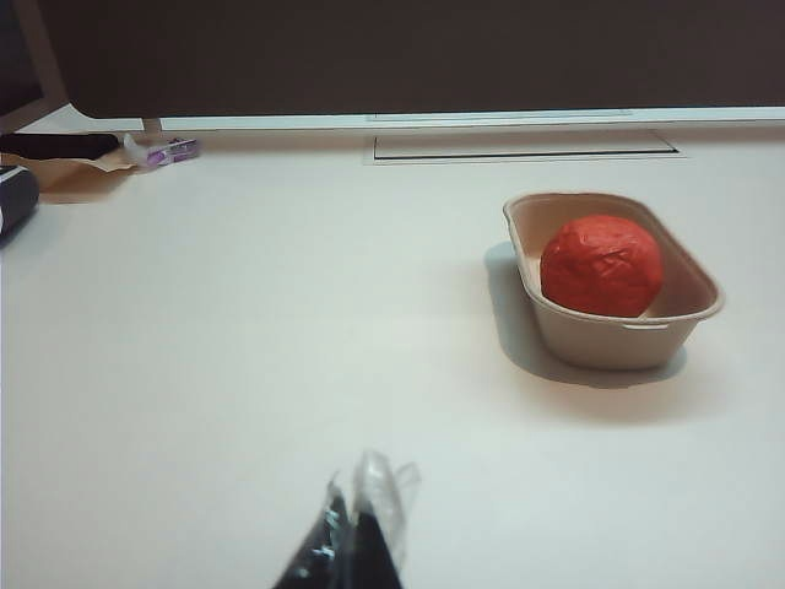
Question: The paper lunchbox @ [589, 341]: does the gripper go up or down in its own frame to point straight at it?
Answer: down

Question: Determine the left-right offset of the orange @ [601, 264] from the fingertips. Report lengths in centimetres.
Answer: right by 12.7

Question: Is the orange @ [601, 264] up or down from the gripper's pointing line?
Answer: down

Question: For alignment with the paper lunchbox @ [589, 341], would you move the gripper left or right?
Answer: right

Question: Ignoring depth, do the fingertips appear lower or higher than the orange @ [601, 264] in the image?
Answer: Lower

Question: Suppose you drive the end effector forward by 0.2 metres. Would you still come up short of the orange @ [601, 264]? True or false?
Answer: True

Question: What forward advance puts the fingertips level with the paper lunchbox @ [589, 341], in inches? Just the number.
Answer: 8.2

